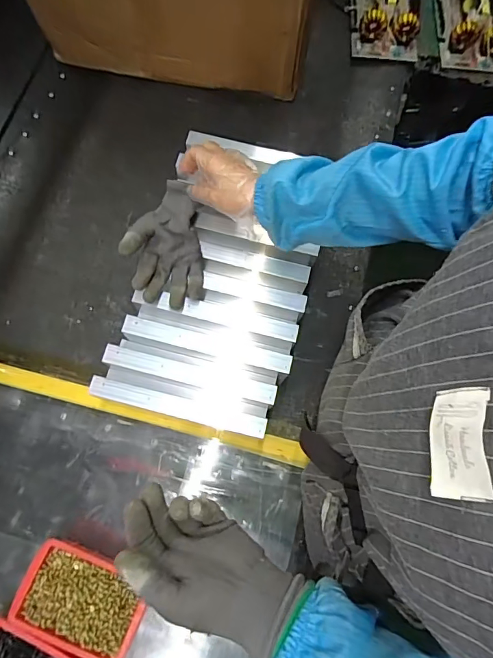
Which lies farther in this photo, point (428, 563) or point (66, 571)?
point (66, 571)

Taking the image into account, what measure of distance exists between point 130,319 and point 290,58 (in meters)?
0.530

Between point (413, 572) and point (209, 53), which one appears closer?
point (413, 572)

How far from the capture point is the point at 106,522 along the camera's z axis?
57.6cm

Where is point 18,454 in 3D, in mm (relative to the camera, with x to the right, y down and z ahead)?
(-330, 181, 598)

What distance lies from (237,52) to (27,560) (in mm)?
849

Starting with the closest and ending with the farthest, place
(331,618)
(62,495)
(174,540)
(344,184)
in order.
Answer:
(331,618) → (174,540) → (344,184) → (62,495)

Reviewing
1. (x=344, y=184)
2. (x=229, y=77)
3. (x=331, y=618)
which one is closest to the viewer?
(x=331, y=618)

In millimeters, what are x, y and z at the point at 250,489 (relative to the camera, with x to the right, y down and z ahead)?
(5, 227, 589)

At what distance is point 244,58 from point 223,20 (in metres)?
0.071

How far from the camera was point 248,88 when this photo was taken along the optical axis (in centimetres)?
77.5

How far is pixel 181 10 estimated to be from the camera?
654mm

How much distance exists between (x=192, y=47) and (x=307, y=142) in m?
0.253

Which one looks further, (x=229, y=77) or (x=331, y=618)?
(x=229, y=77)

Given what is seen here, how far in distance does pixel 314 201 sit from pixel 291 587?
0.369 m

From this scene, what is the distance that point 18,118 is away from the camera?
2.497 ft

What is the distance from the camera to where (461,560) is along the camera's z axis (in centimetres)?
18.9

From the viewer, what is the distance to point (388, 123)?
2.577ft

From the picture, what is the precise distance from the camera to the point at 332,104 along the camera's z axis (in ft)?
2.625

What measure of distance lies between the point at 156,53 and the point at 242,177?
42.0cm

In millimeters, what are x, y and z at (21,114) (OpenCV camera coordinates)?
(-416, -397, 765)

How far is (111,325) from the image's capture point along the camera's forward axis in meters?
0.651

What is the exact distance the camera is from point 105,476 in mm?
597
